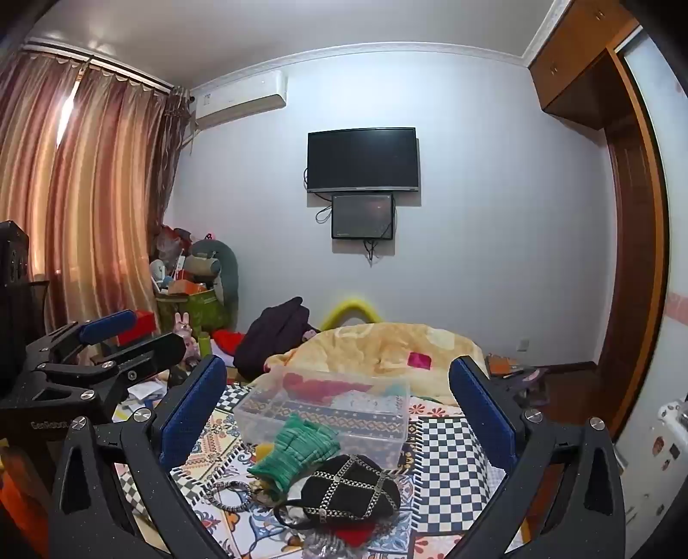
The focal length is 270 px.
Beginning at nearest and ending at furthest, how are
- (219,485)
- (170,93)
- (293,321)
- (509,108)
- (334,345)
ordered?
(219,485)
(334,345)
(293,321)
(509,108)
(170,93)

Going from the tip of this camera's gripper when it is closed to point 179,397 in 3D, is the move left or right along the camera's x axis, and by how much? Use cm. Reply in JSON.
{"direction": "left", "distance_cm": 5.9}

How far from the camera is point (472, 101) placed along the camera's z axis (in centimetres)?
136.5

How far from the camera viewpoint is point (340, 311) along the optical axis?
5.929 ft

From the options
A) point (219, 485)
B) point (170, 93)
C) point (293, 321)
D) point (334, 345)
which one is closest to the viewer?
point (219, 485)

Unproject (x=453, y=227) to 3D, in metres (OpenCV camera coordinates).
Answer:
(0.762, -0.374, 1.569)

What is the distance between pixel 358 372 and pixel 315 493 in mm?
668

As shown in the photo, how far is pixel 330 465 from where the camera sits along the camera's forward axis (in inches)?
10.45

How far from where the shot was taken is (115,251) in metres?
1.39

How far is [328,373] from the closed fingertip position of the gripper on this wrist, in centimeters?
37.6

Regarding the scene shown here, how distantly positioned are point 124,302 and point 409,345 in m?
1.87

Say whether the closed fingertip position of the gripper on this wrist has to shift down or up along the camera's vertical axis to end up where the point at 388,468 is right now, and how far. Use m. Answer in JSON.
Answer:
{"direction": "down", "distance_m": 0.229}

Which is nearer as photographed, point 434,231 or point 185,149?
point 434,231

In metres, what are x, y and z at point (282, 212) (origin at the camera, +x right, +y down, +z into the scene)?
(-0.380, -0.518, 1.824)

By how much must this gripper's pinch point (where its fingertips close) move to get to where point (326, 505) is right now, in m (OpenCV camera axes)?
(-0.011, 0.192, 0.076)

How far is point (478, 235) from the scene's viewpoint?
5.042ft

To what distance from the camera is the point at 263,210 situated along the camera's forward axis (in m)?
1.85

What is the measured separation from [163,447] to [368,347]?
94.6 centimetres

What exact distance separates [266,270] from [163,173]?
129.0 centimetres

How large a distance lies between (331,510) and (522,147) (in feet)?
6.94

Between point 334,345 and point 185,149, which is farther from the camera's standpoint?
point 185,149

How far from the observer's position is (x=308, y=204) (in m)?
1.77

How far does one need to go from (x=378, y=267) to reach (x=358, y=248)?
0.598 feet

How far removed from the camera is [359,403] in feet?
1.56

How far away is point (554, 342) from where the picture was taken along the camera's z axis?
1.49m

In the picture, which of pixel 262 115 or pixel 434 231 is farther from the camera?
pixel 262 115

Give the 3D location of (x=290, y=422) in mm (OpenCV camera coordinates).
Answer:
(-60, 181, 314)
